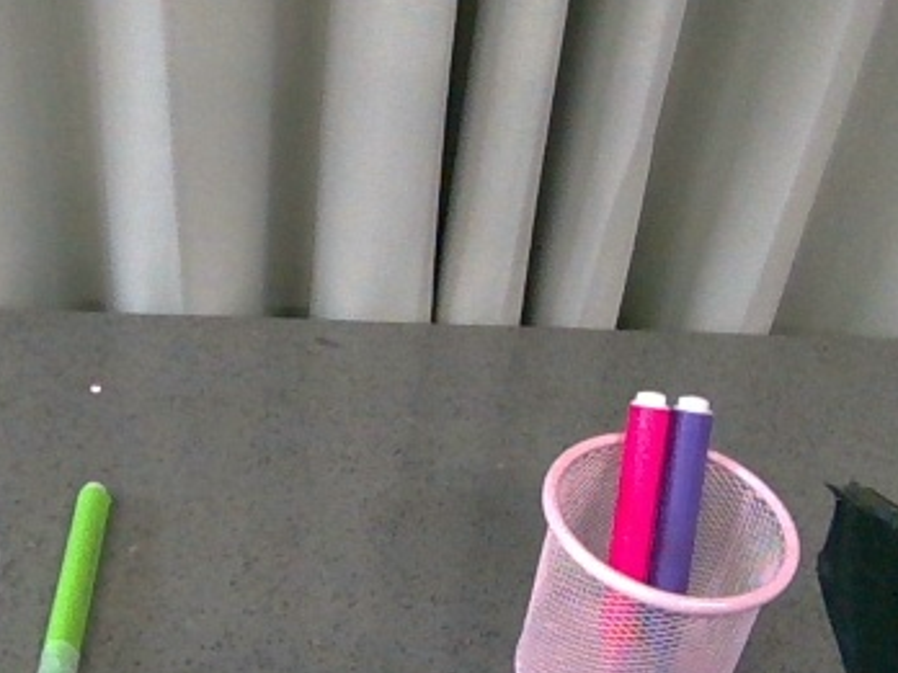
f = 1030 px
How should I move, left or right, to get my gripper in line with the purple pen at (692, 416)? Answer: That's right.
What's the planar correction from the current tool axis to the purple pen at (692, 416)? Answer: Go 129 millimeters right and 145 millimeters down.
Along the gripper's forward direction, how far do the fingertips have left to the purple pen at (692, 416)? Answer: It's 218 millimeters.
